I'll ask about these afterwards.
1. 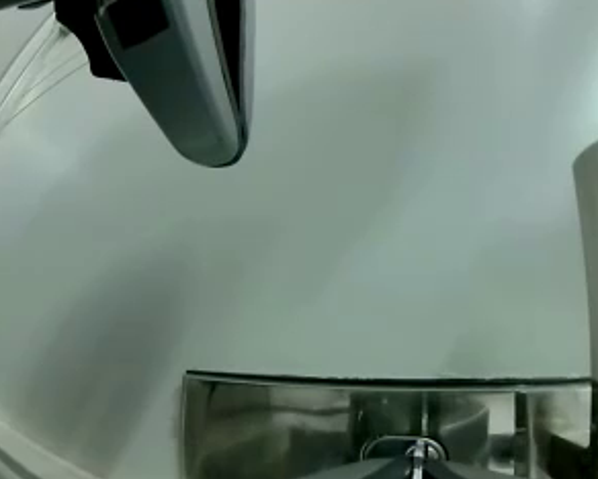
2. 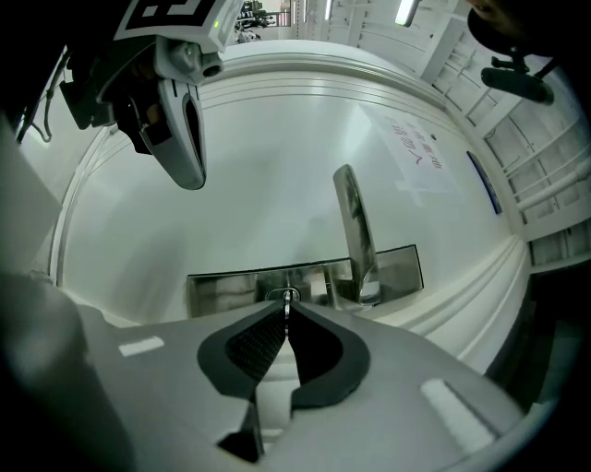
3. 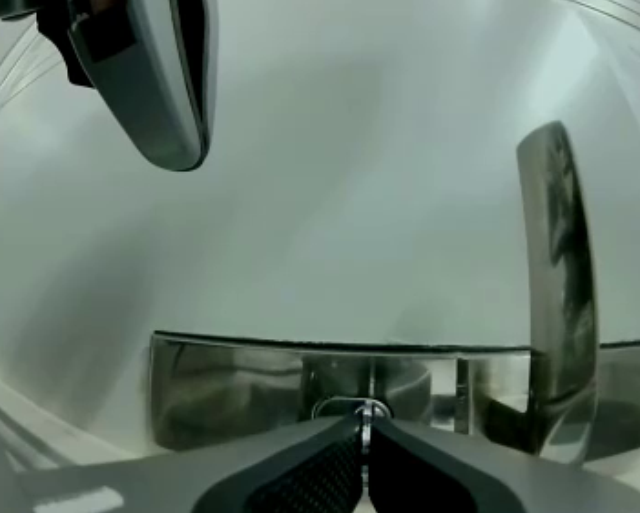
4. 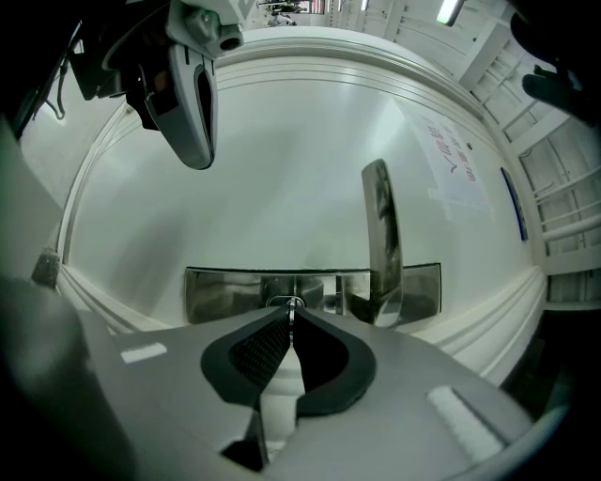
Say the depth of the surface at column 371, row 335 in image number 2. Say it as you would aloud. Five centimetres.
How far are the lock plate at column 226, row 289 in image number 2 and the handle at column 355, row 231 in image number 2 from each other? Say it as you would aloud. Sixteen centimetres.
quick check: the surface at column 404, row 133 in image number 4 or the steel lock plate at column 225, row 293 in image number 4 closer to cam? The steel lock plate at column 225, row 293 in image number 4.
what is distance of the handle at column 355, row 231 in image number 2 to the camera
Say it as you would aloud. Eleven centimetres.
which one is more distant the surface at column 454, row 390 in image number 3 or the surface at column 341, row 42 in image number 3 The surface at column 341, row 42 in image number 3.
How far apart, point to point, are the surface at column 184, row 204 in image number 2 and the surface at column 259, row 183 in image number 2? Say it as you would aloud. Thirteen centimetres.
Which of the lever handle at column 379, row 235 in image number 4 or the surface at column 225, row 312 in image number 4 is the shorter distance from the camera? The lever handle at column 379, row 235 in image number 4.
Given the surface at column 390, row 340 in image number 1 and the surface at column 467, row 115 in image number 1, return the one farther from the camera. The surface at column 467, row 115 in image number 1.
